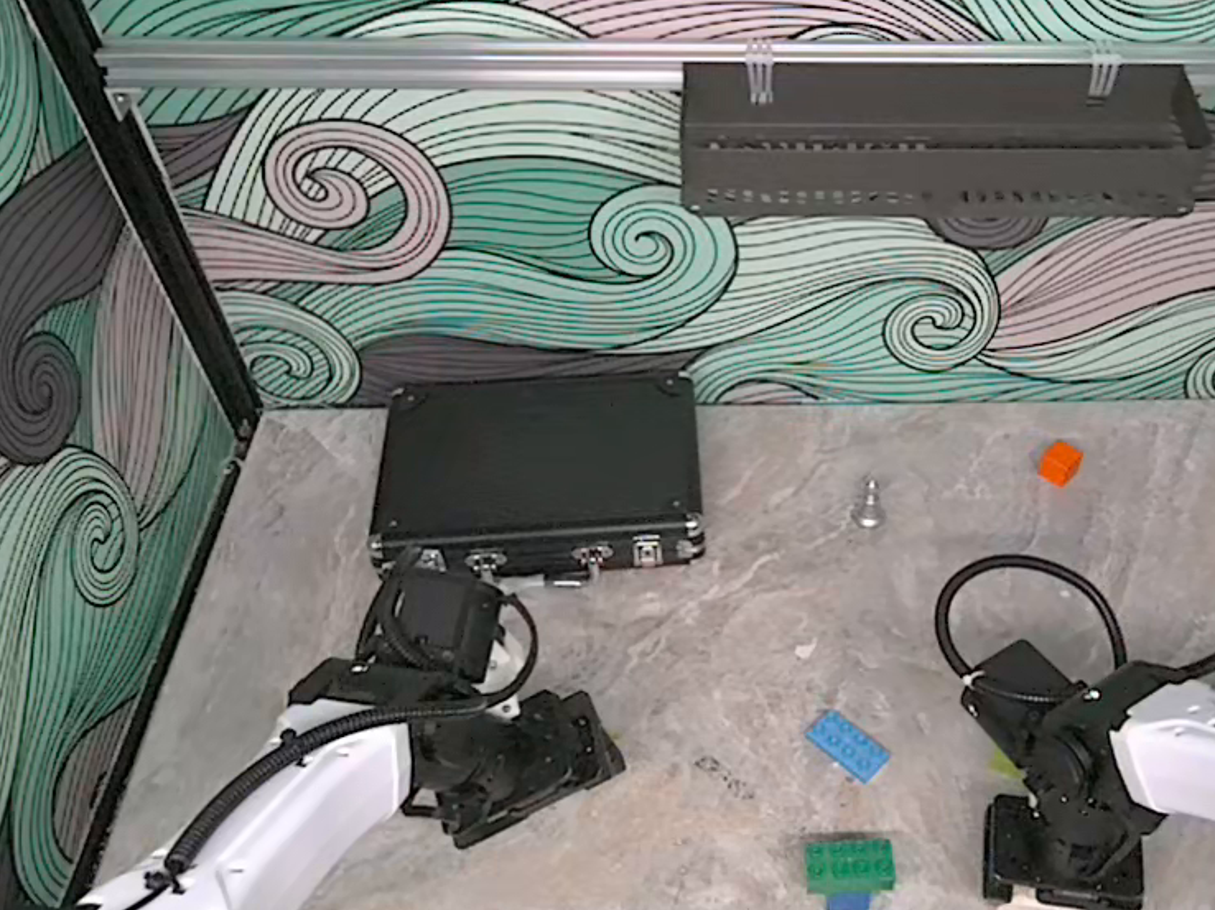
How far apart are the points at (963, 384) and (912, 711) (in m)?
0.391
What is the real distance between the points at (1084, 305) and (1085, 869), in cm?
61.0
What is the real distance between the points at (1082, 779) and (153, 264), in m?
0.933
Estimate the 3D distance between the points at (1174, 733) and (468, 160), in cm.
77.1
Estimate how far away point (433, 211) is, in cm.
110.5
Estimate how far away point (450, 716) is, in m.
0.660
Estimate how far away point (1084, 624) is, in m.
1.074
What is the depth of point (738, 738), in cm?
99.7
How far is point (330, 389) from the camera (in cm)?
126.6
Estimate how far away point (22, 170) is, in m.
0.916
